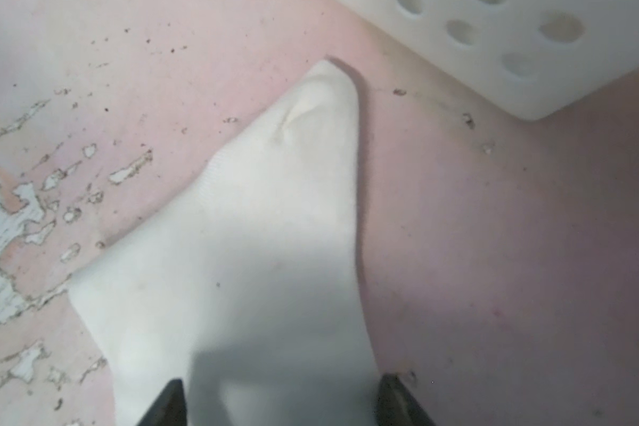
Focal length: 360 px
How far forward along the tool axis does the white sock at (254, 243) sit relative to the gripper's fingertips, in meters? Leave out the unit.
0.027
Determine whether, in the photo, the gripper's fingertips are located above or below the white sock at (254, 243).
below
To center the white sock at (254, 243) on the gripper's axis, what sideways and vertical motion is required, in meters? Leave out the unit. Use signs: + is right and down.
[-0.006, -0.025]
